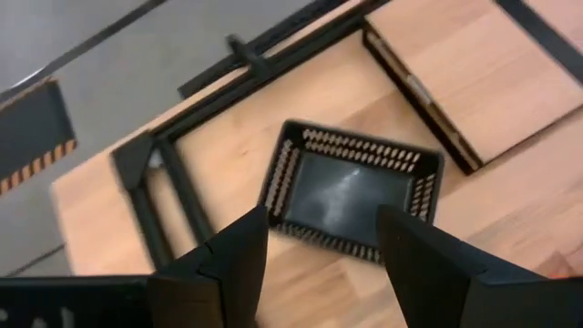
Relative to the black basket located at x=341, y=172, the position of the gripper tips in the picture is lower.
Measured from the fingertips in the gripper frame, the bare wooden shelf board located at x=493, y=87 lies 7 inches right, 1 inch up and 8 inches forward.
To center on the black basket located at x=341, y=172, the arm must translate right.
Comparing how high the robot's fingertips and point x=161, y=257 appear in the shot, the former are higher.
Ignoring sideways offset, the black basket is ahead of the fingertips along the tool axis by 8 inches.
